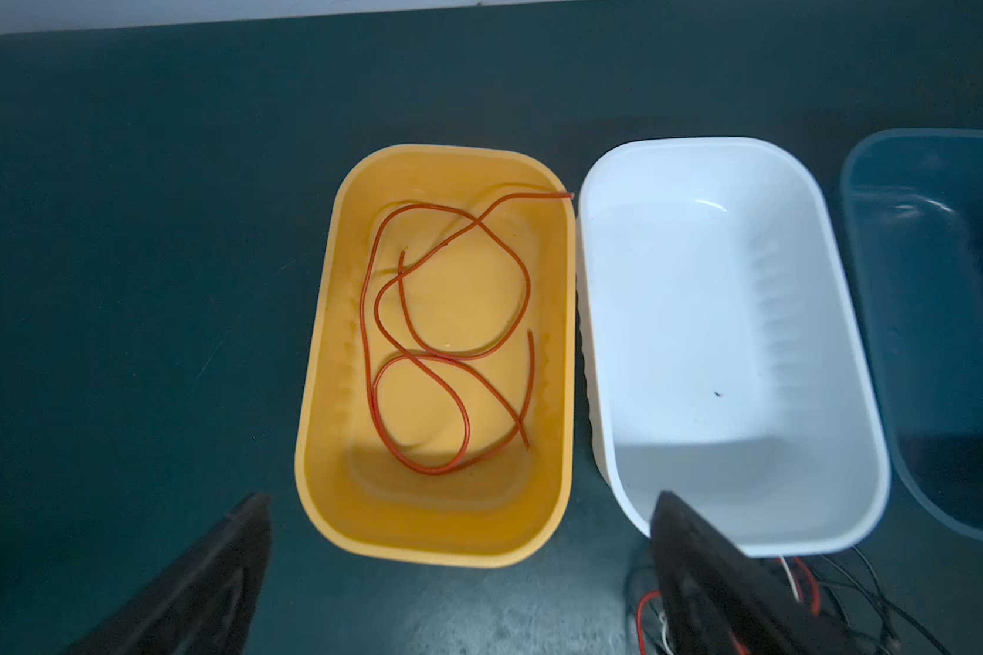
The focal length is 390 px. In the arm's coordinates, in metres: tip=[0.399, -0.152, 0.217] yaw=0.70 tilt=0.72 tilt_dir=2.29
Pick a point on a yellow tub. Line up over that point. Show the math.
Yellow tub: pixel (314, 386)
Spot straight below the gripper: (460, 445)
Offset right in the picture ≈ -0.090 m
Offset up in the picture ≈ 0.038 m
Picture right, in the arm's axes = (cos(yaw), sin(yaw)) = (cos(0.70), sin(0.70)) = (0.765, 0.644)
Picture up, in the arm's axes = (-sin(yaw), cos(yaw)) = (-0.644, 0.765)
Move = offset right × picture right + offset up × picture up = -0.090 × (0.765, 0.644) + 0.038 × (-0.644, 0.765) = (-0.093, -0.029) m
New position = tip + move = (0.399, -0.152) + (-0.093, -0.029) = (0.306, -0.181) m
Length of the move = √((-0.093)² + (-0.029)²) = 0.097 m
Already lined up (within 0.02 m)? 0.097 ≥ 0.02, so no
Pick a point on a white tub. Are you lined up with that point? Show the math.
White tub: pixel (587, 322)
Spot straight below the gripper: (460, 445)
Offset right in the picture ≈ 0.083 m
Offset up in the picture ≈ 0.074 m
Picture right, in the arm's axes = (cos(yaw), sin(yaw)) = (cos(0.70), sin(0.70)) = (0.765, 0.644)
Picture up, in the arm's axes = (-sin(yaw), cos(yaw)) = (-0.644, 0.765)
Move = offset right × picture right + offset up × picture up = 0.083 × (0.765, 0.644) + 0.074 × (-0.644, 0.765) = (0.016, 0.110) m
New position = tip + move = (0.399, -0.152) + (0.016, 0.110) = (0.415, -0.042) m
Length of the move = √(0.016² + 0.110²) = 0.111 m
Lined up (within 0.02 m)? 0.111 ≥ 0.02, so no
